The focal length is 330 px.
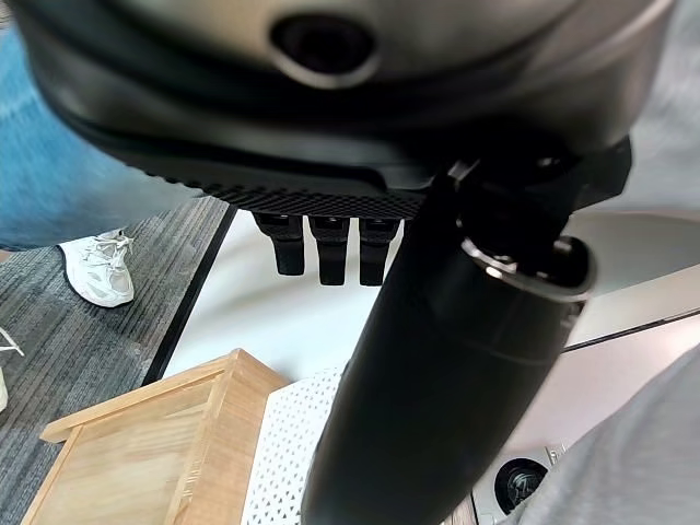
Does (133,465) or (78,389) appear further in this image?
(78,389)

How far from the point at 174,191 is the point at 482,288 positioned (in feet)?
0.55

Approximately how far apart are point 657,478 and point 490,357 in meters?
0.18

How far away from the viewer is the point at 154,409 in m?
0.48

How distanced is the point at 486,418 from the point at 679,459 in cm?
17.1

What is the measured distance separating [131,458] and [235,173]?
532 millimetres

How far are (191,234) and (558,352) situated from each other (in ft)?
3.46

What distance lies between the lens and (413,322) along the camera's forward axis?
6.7cm

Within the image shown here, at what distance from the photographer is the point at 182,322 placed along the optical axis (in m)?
0.85

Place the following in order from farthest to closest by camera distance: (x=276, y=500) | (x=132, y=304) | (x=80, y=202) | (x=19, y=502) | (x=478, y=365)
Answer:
1. (x=132, y=304)
2. (x=19, y=502)
3. (x=276, y=500)
4. (x=80, y=202)
5. (x=478, y=365)

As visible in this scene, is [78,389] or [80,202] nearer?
[80,202]

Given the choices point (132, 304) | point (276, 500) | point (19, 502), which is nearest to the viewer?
point (276, 500)

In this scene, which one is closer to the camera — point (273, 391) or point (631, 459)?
point (631, 459)

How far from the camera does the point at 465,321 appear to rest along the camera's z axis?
0.204 feet

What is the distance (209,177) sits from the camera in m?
0.07

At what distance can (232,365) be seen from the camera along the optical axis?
16.58 inches

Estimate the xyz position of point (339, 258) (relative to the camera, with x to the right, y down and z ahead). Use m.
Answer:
(-0.013, -0.008, 0.170)

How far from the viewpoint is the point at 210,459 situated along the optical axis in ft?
1.15

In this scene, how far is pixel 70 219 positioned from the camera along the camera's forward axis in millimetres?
175

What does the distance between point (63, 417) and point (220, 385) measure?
1.449 ft

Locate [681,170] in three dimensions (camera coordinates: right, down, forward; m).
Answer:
(0.126, -0.042, 0.131)

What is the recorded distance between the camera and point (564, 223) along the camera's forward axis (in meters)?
0.06

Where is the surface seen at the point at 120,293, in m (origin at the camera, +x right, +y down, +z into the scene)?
(-0.575, 0.043, 0.781)
